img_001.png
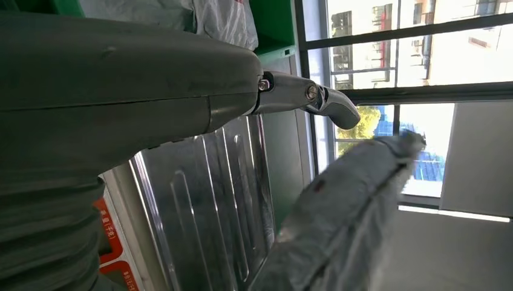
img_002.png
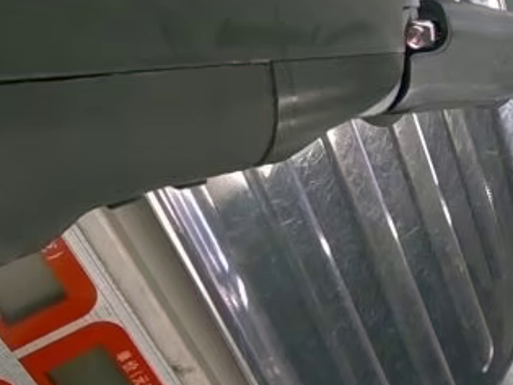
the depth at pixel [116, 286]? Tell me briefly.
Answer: About 205 mm.
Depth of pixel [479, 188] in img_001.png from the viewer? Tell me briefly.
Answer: I'd estimate 2462 mm.
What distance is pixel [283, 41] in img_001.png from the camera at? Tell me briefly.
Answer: I'd say 429 mm.
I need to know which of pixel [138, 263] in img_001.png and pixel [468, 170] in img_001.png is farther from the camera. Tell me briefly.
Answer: The more distant is pixel [468, 170] in img_001.png.
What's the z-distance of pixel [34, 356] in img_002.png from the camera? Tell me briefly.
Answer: Pixel [34, 356] in img_002.png sits about 205 mm away.
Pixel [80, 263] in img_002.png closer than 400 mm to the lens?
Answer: Yes.
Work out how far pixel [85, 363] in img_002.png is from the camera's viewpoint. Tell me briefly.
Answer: Maybe 209 mm.
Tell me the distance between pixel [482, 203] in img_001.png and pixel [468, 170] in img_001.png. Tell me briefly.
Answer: 364 mm or so.
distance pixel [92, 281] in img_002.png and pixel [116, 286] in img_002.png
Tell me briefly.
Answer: Close to 7 mm.
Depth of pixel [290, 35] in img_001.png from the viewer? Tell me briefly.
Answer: 424 mm, roughly.
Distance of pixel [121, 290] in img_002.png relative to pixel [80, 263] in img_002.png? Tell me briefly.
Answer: roughly 14 mm
